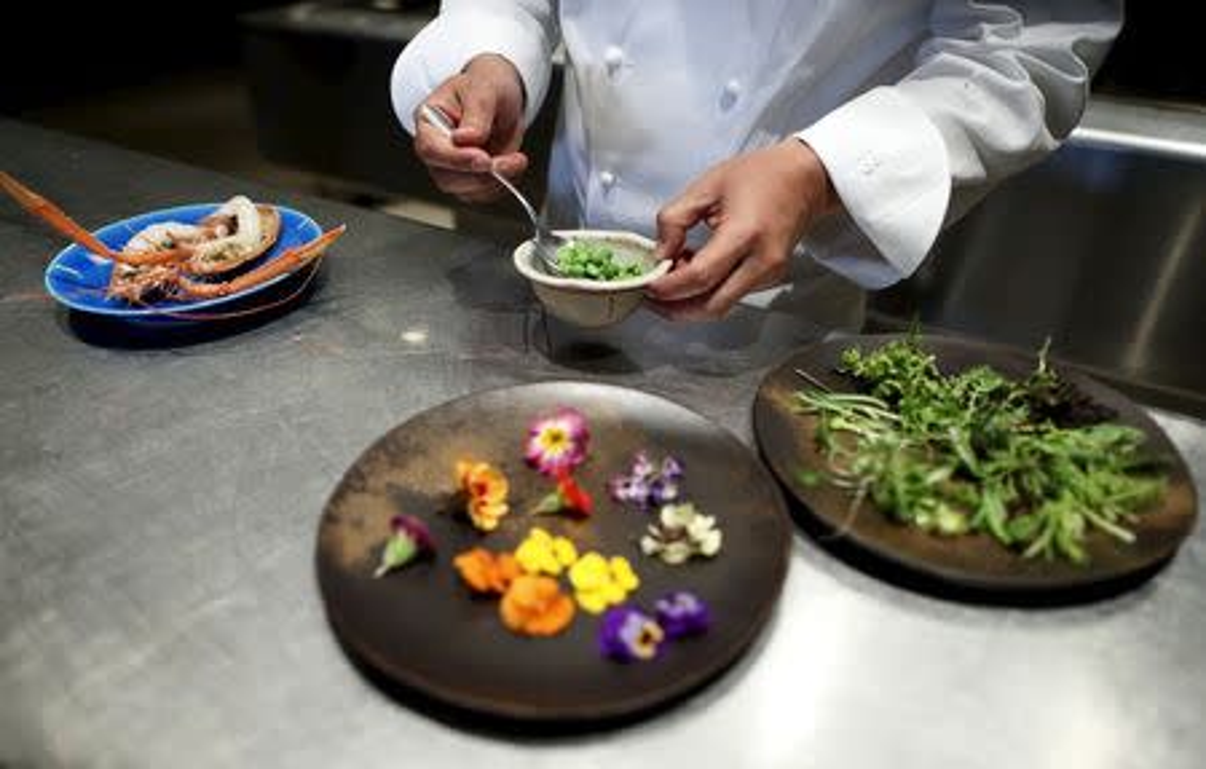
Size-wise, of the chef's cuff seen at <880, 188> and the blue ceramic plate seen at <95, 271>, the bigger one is the blue ceramic plate.
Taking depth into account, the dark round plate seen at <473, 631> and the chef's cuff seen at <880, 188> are 42.0 cm apart.
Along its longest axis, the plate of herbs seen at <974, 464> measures 26.8 cm.
